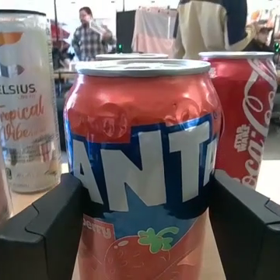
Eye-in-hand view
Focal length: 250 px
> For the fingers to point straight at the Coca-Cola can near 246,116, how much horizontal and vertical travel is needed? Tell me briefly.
85 mm right and 10 mm up, roughly.
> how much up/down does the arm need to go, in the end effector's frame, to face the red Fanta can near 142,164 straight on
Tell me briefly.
A correction of 20 mm up.
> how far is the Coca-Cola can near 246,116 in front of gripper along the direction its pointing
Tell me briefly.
Around 82 mm forward.
